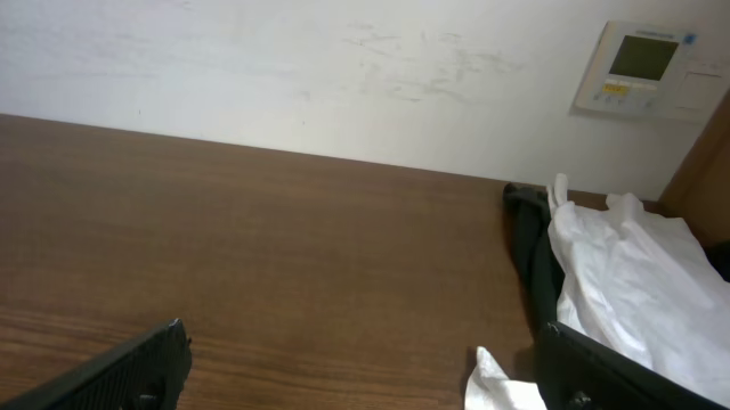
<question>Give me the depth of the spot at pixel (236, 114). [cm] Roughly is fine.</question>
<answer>60 cm</answer>
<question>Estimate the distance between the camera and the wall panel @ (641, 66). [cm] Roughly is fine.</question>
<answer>55 cm</answer>
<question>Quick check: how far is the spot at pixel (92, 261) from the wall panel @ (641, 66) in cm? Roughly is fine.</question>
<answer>75 cm</answer>
